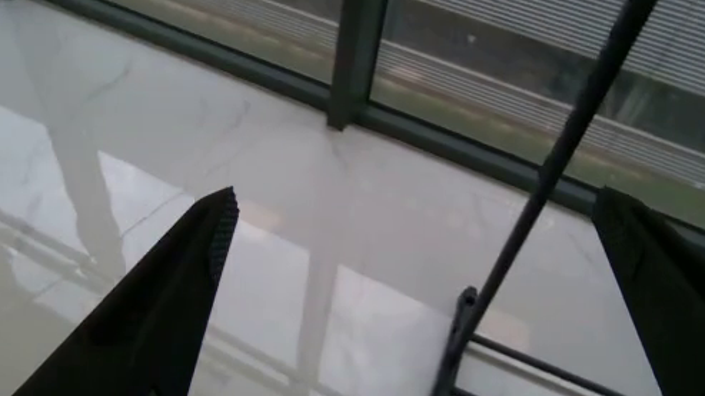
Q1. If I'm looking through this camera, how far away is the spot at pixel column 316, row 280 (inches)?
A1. 43.5 in

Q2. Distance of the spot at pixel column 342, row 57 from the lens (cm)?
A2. 151.5 cm

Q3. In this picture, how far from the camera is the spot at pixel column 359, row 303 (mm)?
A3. 1069 mm

